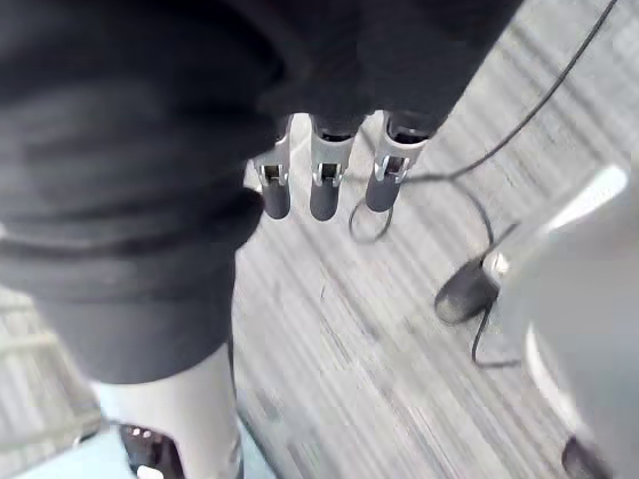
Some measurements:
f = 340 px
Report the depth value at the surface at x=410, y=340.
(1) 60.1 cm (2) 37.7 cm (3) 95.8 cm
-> (1)
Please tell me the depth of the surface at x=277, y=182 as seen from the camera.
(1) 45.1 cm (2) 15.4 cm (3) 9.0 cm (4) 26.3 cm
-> (2)
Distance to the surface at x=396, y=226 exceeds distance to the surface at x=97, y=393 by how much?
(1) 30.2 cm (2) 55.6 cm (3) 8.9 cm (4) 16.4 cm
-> (2)
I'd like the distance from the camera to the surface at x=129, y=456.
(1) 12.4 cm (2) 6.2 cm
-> (2)
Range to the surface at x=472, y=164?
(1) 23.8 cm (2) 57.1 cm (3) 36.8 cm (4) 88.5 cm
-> (2)
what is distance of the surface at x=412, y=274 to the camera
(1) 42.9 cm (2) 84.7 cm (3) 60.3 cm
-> (3)
